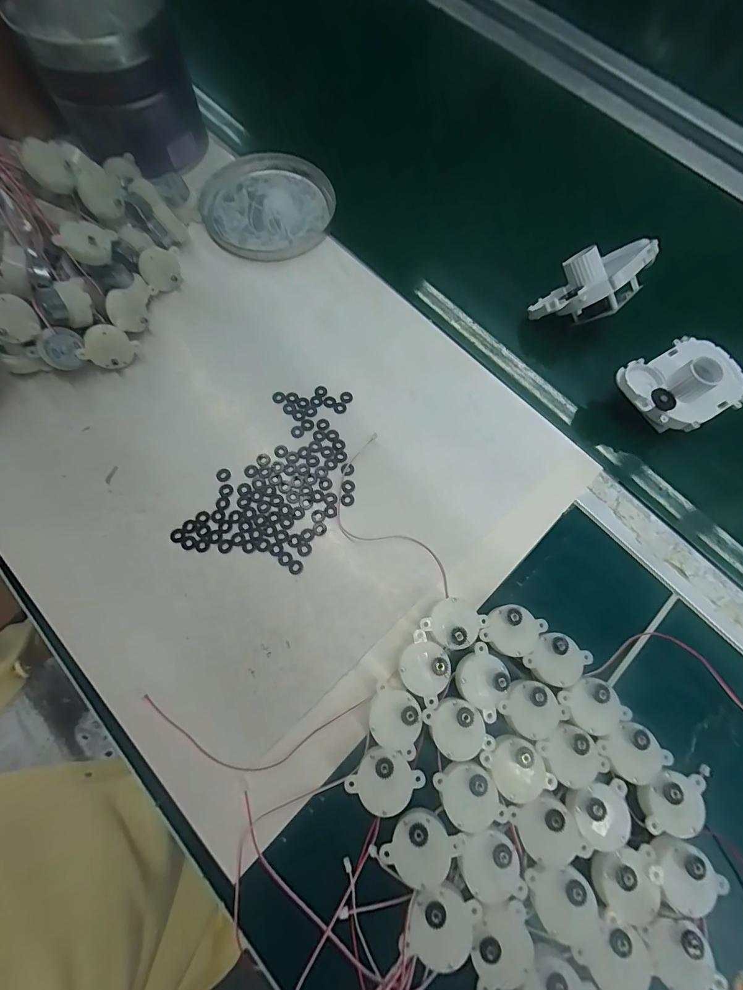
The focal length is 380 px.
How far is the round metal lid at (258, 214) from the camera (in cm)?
39.3
